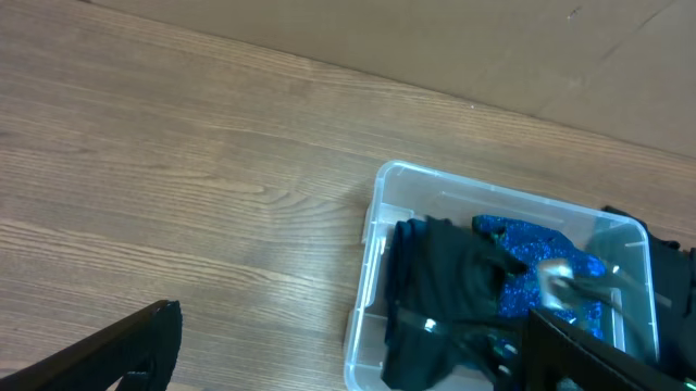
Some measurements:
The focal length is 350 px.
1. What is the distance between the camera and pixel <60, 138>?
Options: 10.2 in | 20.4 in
20.4 in
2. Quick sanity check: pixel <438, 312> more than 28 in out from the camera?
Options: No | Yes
No
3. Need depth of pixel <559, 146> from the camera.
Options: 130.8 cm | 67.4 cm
67.4 cm
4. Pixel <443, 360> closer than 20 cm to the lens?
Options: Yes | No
No
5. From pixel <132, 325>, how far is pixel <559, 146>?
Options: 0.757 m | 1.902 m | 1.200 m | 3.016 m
0.757 m
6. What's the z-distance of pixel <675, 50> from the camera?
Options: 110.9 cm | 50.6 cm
50.6 cm
